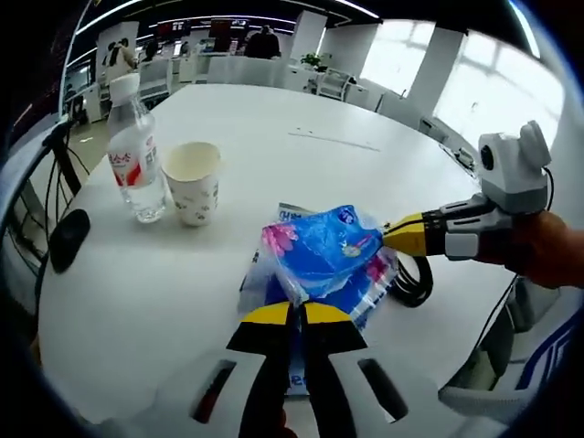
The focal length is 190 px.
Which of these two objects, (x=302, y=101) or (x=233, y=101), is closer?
(x=233, y=101)

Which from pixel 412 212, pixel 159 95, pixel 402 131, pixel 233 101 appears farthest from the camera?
pixel 159 95

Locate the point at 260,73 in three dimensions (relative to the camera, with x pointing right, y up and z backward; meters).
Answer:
(-0.170, 0.766, -0.800)

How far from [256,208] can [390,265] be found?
0.591ft

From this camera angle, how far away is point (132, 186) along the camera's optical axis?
0.149 metres

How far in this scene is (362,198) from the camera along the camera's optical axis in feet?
1.055

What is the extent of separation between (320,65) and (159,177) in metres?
3.763

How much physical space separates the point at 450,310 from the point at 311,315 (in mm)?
277

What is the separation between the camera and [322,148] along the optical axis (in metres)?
0.419

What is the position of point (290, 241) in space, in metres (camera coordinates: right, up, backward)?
(-0.001, -0.017, -0.146)

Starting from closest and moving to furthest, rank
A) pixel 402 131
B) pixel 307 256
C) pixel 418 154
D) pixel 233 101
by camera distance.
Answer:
pixel 307 256
pixel 233 101
pixel 418 154
pixel 402 131

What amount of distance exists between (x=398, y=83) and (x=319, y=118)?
3.346 m

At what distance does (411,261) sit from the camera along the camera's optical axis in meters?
0.250

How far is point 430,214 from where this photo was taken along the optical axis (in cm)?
15.1

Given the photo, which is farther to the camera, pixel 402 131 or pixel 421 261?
pixel 402 131

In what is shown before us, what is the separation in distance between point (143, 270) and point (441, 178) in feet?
2.768

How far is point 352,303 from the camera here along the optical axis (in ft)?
0.480

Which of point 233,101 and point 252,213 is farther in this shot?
point 233,101

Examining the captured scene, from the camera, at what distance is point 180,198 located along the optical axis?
0.557 ft

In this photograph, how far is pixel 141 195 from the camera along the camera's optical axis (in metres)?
0.162

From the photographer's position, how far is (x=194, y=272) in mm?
176

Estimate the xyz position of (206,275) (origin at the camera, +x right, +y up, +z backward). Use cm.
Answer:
(-8.8, -5.8, -17.7)

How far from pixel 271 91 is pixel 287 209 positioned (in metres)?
0.761
